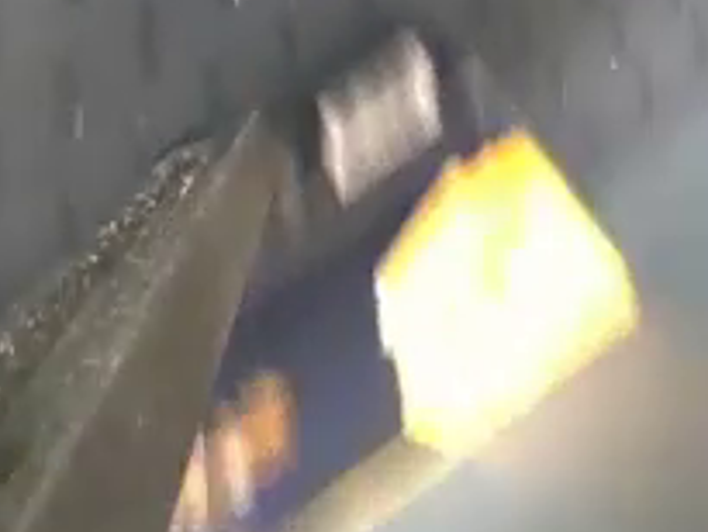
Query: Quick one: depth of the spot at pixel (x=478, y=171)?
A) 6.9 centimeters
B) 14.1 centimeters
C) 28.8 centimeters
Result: C
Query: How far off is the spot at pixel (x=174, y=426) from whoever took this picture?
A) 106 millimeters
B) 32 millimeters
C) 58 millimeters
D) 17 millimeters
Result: A
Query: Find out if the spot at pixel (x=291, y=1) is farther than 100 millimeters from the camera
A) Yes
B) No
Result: A
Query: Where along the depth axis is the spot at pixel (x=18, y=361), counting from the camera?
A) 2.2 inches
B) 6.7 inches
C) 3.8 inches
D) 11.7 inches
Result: C
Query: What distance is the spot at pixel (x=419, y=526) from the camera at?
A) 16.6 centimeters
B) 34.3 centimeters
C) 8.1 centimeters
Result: B
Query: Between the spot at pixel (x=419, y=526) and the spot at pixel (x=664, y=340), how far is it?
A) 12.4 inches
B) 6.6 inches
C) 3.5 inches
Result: C
